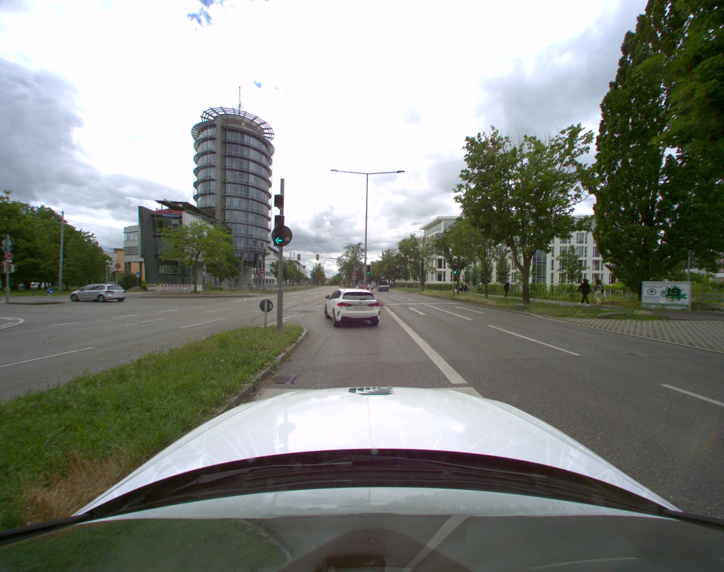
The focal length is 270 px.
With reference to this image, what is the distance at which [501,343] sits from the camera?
715 cm

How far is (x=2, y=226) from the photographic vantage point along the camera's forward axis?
107ft

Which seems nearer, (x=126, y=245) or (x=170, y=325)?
(x=170, y=325)

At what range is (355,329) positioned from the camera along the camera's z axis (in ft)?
32.7

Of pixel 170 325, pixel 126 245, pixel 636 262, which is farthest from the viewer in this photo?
pixel 126 245

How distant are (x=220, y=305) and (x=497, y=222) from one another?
22.8 metres

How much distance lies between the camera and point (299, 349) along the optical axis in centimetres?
678

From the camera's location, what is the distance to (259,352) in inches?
207

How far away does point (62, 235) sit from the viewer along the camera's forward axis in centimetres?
3820

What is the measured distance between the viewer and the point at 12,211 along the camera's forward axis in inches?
1321

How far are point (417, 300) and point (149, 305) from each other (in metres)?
23.1

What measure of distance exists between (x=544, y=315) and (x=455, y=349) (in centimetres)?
857

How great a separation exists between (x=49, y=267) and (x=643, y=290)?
58.3 meters

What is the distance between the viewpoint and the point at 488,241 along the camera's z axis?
22.1 metres

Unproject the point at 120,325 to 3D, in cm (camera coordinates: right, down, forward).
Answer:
(-1051, 174, 1156)

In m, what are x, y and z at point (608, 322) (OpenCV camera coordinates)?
(9.31, 1.44, 10.45)

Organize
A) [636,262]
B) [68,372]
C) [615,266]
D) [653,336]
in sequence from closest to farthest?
[68,372], [653,336], [636,262], [615,266]

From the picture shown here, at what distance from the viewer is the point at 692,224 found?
14.2 metres

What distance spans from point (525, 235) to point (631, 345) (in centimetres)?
1094

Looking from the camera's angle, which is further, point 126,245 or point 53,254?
point 126,245

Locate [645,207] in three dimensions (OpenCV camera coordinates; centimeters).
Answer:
(1650, -447, 1604)

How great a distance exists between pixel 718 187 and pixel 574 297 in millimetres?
9275

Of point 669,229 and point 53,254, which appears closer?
point 669,229
